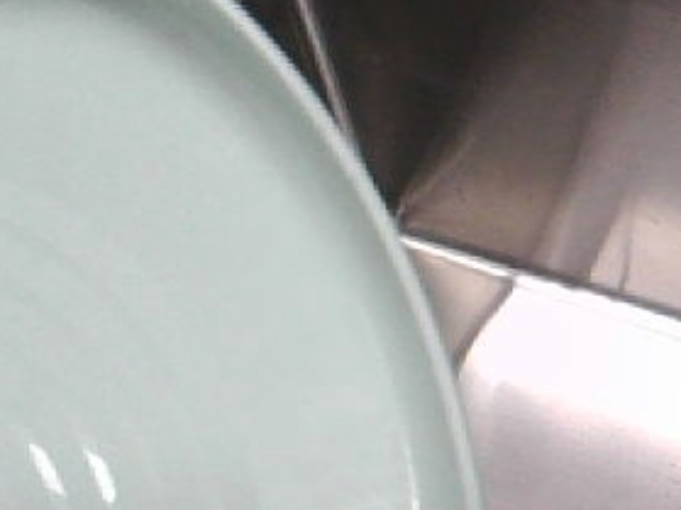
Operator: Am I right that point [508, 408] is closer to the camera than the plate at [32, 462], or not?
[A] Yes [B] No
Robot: B
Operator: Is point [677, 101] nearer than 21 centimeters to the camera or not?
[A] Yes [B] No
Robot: B
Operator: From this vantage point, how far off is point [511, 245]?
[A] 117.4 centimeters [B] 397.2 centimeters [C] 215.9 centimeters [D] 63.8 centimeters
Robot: D
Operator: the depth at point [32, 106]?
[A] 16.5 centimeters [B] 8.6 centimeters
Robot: A
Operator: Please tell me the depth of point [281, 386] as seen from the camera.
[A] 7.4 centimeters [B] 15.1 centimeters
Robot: B
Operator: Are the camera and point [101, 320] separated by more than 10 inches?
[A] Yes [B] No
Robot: B
